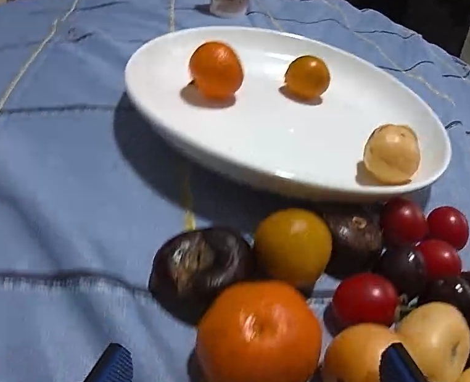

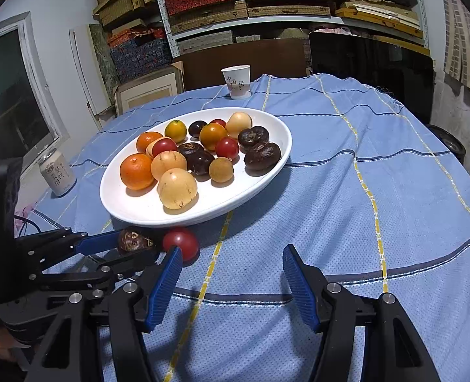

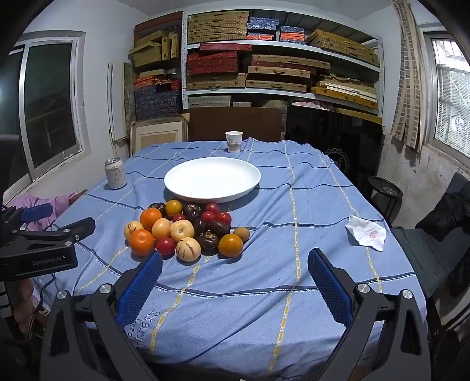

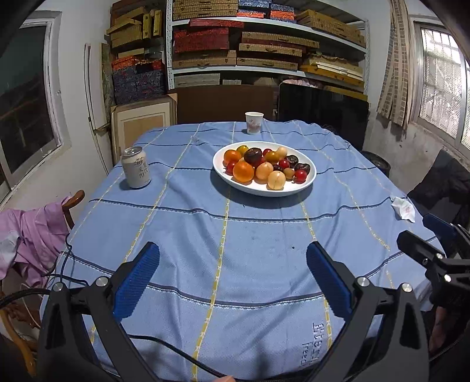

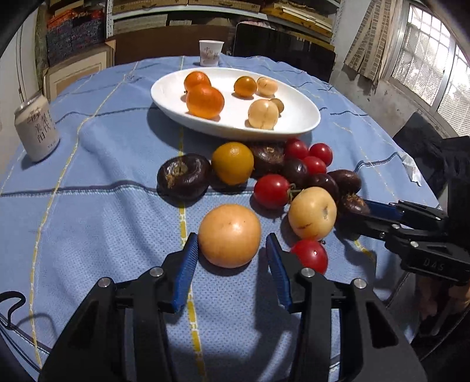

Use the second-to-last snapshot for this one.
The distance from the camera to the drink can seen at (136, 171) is 0.37 m.
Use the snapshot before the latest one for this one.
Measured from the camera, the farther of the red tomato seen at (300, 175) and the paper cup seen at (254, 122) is the paper cup.
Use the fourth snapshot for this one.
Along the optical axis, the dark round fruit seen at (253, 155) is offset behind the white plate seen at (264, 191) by 0.05 m.
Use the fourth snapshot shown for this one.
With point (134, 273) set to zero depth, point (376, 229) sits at 0.21 m.
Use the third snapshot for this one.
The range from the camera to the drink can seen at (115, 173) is 0.45 m.
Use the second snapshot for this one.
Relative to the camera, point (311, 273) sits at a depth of 0.09 m.
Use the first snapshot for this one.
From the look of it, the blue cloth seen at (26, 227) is 0.18 m from the camera.
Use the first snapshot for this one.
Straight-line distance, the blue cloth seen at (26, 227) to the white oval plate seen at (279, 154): 0.16 m.
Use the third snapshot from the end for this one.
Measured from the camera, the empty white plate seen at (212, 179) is 0.51 m away.
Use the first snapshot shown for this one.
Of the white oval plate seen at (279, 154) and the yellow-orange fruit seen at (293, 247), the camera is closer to the yellow-orange fruit.
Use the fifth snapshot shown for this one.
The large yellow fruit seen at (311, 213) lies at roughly 0.12 m from the camera.
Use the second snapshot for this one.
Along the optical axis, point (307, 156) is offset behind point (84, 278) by 0.15 m.
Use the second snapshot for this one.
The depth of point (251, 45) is 1.04 m.
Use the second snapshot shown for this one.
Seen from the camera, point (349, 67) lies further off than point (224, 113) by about 0.64 m.
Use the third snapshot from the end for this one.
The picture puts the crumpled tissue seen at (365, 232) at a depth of 0.29 m.
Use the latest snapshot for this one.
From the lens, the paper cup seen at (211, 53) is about 0.40 m away.
